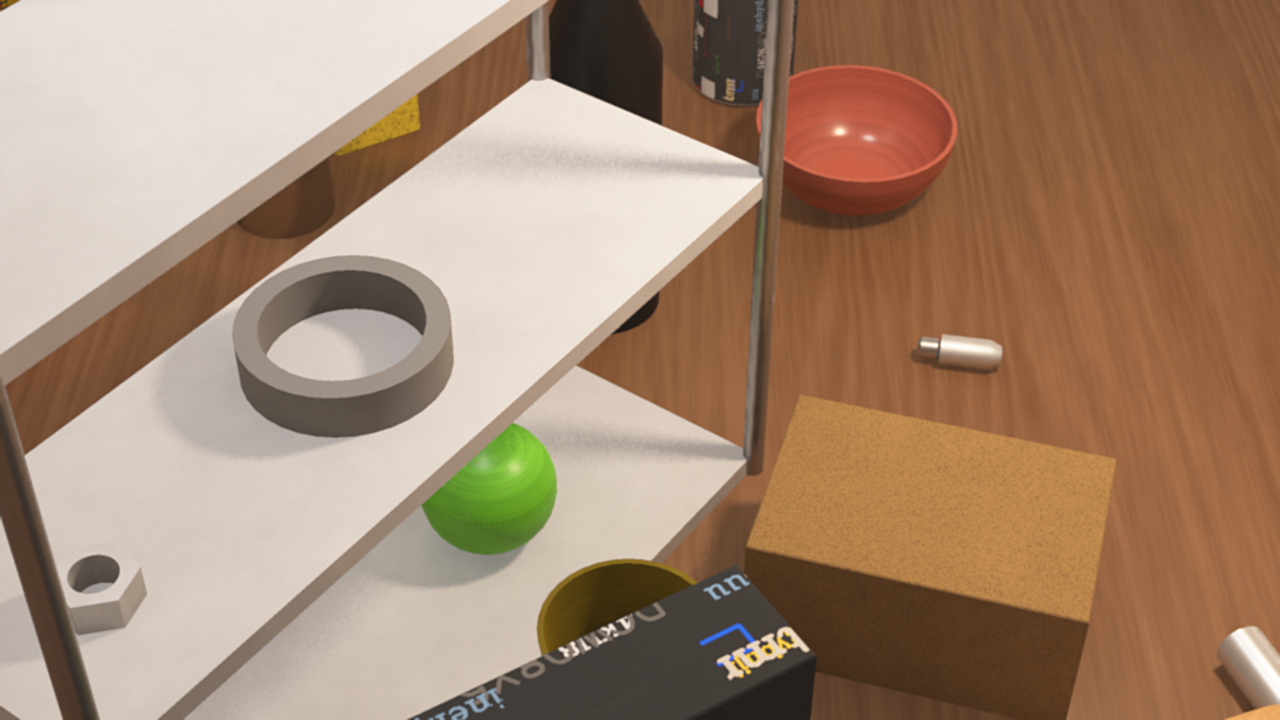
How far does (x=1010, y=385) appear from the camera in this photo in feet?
3.999

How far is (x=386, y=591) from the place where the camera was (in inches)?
42.40

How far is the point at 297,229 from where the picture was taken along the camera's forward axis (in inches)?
51.95

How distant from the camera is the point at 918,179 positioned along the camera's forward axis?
129.5 cm

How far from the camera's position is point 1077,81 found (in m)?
1.464

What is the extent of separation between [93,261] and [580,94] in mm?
465

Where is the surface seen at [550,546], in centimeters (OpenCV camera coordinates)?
(-5.0, 10.4, 110.2)

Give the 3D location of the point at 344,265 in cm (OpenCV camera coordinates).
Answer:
(-13.8, -4.4, 92.5)

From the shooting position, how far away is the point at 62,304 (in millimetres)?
627

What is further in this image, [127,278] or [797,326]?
[797,326]

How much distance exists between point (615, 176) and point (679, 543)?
225mm

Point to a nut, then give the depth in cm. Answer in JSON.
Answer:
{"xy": [106, 602], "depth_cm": 78.1}

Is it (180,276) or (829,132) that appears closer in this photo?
(180,276)

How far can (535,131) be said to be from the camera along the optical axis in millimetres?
1046

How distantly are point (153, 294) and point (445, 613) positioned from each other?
1.142ft

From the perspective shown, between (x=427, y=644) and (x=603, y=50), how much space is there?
0.345 m

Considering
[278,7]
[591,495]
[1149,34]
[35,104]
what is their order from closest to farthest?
[35,104]
[278,7]
[591,495]
[1149,34]

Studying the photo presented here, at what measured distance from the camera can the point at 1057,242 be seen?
1323 millimetres

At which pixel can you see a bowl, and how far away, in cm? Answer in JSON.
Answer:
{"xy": [863, 138], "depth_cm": 139.1}
